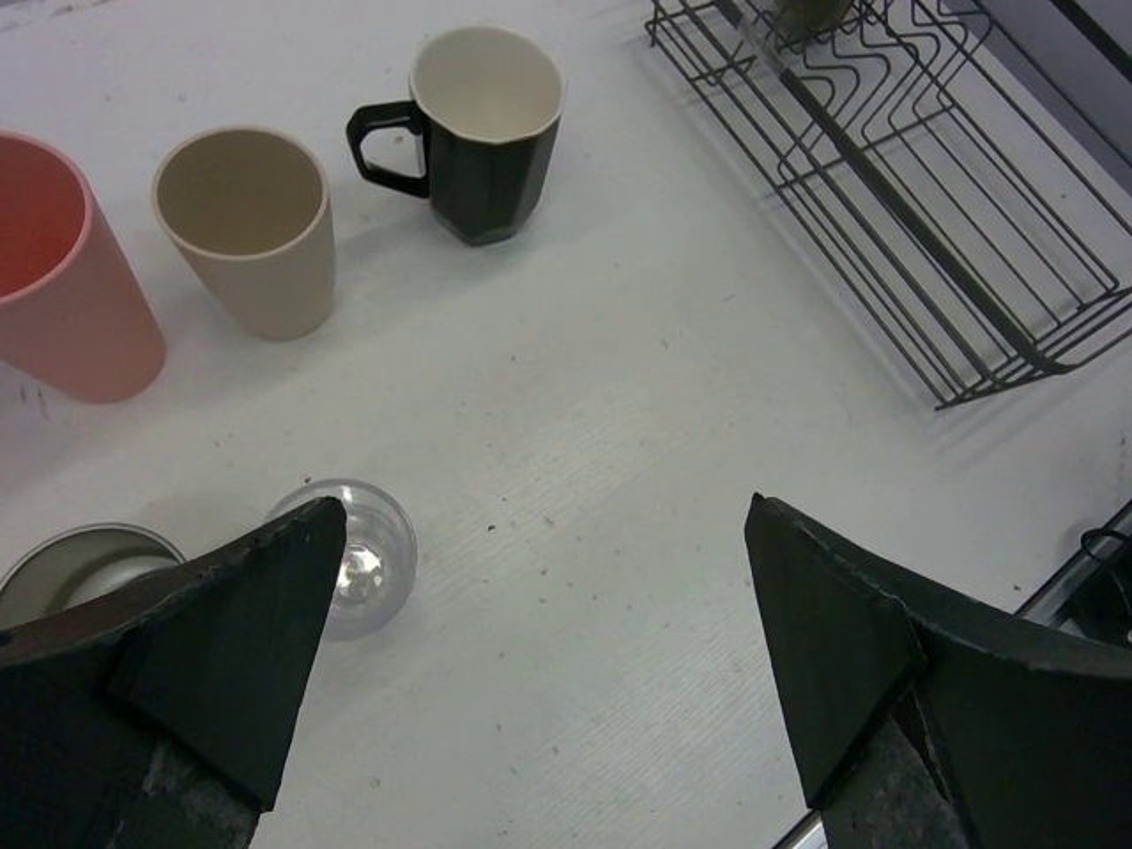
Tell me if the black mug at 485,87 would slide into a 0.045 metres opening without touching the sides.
No.
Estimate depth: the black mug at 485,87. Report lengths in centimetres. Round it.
38 centimetres.
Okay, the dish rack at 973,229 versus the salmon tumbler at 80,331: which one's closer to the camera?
The salmon tumbler.
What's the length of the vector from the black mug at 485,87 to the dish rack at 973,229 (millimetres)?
403 millimetres.
